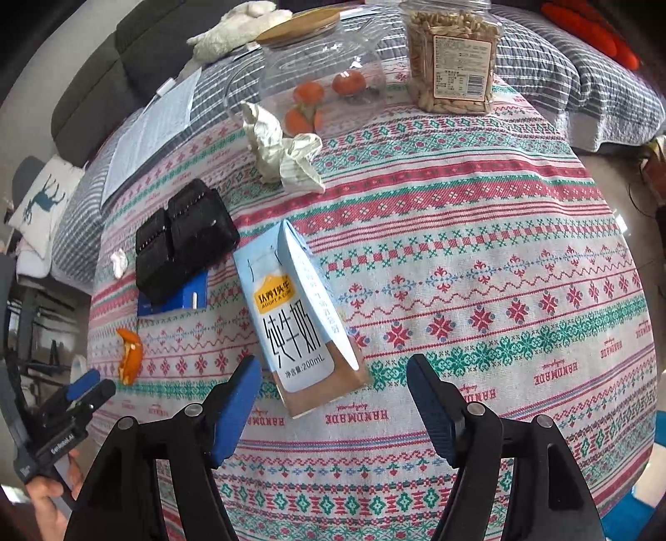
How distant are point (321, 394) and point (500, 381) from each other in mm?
111

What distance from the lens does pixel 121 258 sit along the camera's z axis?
0.900 feet

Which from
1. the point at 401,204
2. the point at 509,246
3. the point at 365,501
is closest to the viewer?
the point at 365,501

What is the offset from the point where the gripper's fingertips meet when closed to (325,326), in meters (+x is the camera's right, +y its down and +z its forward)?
(-0.006, -0.019, 0.005)

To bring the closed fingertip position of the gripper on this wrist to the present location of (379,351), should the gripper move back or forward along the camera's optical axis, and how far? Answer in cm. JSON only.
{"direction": "forward", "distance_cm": 3.0}

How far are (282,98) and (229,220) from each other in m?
0.132

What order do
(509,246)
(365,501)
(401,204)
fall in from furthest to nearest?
(401,204), (509,246), (365,501)

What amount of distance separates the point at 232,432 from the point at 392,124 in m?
0.278

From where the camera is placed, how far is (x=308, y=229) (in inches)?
7.94

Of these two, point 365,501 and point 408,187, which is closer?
point 365,501

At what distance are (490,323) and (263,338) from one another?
14.2 centimetres

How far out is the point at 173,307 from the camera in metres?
0.207

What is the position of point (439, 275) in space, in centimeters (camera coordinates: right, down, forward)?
(7.0, -1.1, 16.2)

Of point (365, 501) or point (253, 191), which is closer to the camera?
point (365, 501)

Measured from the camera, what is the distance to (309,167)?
18.9 cm

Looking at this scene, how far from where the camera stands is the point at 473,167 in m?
0.177

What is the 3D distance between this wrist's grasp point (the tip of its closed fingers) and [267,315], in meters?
0.051

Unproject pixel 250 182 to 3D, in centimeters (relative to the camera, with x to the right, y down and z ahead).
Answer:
(-8.8, -11.5, 24.1)

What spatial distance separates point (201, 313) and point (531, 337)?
268 millimetres

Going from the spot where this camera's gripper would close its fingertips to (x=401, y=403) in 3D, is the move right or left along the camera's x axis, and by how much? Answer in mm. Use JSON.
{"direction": "right", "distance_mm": 40}

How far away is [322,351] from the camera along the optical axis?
5.23 inches

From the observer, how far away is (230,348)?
19.1cm

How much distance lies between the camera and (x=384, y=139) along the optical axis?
0.210m

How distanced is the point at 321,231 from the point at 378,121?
5.68 inches

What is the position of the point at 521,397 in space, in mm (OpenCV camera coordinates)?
(119, 67, 123)

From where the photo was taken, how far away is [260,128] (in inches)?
6.65

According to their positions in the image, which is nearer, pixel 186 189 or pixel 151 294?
pixel 151 294
